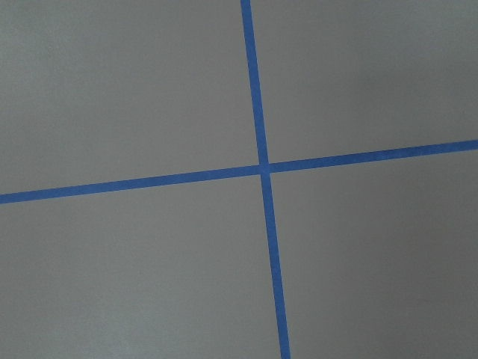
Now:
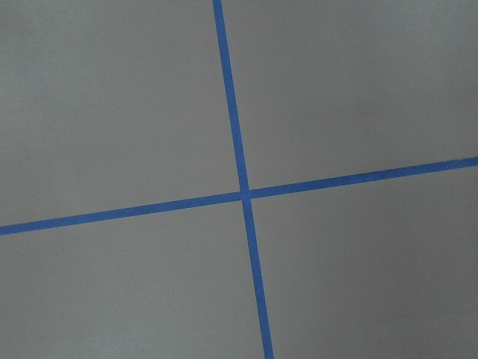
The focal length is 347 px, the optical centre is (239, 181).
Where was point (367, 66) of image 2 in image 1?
[402, 33]
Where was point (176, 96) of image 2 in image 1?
[193, 59]
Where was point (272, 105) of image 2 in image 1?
[297, 72]
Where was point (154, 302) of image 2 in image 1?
[165, 278]
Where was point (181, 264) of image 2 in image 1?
[194, 239]
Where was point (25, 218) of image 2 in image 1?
[29, 185]
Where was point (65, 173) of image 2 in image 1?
[72, 139]
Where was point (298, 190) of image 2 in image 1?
[321, 165]
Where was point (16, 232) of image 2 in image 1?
[20, 200]
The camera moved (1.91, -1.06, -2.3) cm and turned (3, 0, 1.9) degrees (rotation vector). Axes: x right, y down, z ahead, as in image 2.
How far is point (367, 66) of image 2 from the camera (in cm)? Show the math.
Same point in image 1: (402, 33)
Lens distortion: small
Without the rotation = (402, 33) rotated by (-3, 0, -1.9) degrees = (394, 49)
Parallax in x = 394 - 367 = 27 px
Pixels from centre = 394 - 239 = 155 px
Depth = (focal length * move right - pixels from centre * move ahead) / parallax = (347 * 1.91 - 155 * (-2.3)) / 27 = (662.77 - (-356.5)) / 27 = 1019.27 / 27 = 37.8 cm
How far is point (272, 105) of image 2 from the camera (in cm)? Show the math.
Same point in image 1: (297, 72)
Lens distortion: small
Without the rotation = (297, 72) rotated by (-3, 0, -1.9) degrees = (293, 90)
Parallax in x = 293 - 272 = 21 px
Pixels from centre = 293 - 239 = 54 px
Depth = (focal length * move right - pixels from centre * move ahead) / parallax = (347 * 1.91 - 54 * (-2.3)) / 21 = (662.77 - (-124.2)) / 21 = 786.97 / 21 = 37.5 cm
